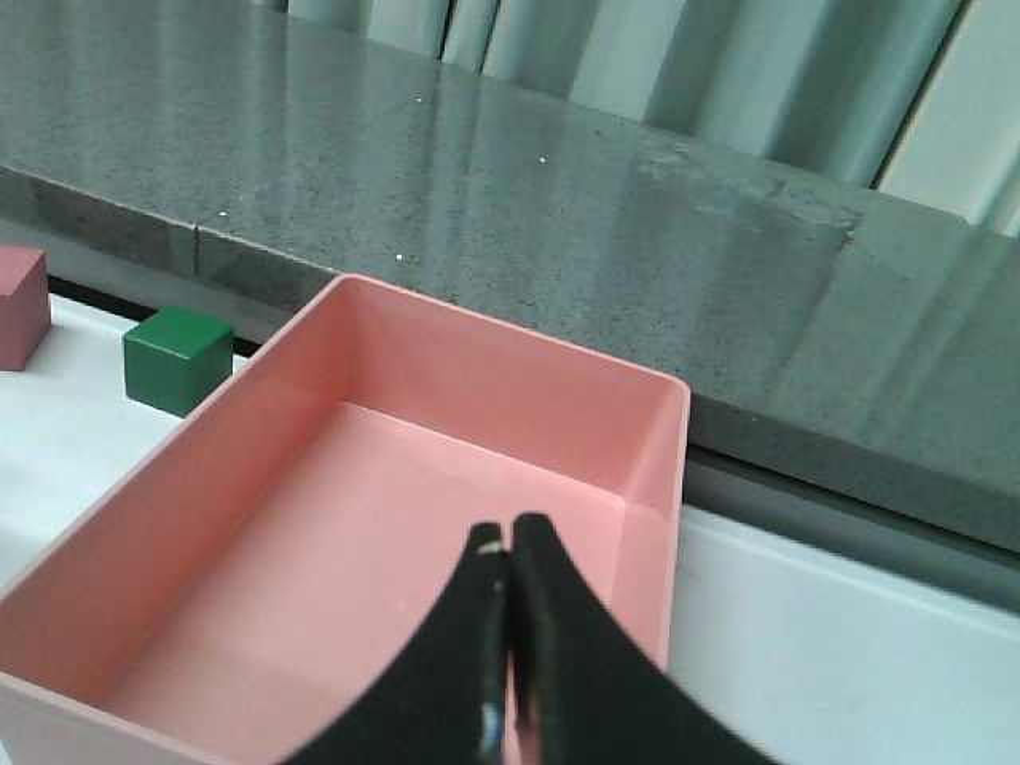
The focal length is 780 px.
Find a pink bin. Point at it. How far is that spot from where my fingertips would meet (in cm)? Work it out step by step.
Where the fingertips would meet: pixel (520, 577), depth ≈ 11.7 cm
Pink bin: pixel (214, 612), depth ≈ 39.2 cm
Forward = object depth - fingertip depth = 39.2 - 11.7 = 27.5 cm
Right of the fingertips ≈ -15.1 cm
Down from the fingertips ≈ 9.1 cm
Total distance = √(forward² + right² + down²) = √(27.5² + (-15.1)² + 9.1²) = 32.7 cm
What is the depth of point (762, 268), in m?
0.708
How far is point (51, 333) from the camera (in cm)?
56.1
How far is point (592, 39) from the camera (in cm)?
106.2
